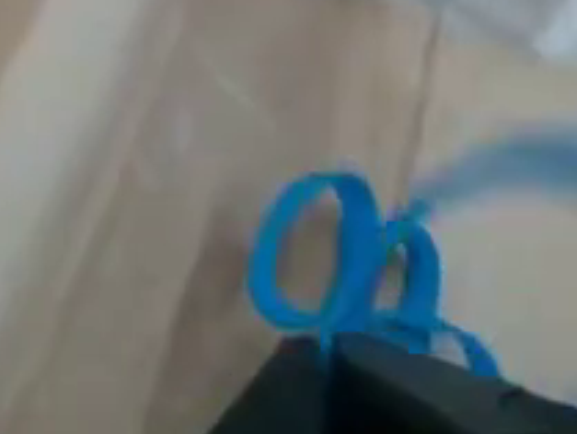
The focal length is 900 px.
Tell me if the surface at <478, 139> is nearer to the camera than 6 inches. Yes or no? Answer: No.
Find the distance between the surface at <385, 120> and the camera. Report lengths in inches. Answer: 7.2 inches.
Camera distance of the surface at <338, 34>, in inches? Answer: 7.4 inches.
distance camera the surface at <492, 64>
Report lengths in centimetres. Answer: 19.7 centimetres.
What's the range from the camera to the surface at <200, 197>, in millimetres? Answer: 164 millimetres.
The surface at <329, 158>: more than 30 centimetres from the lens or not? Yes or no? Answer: No.
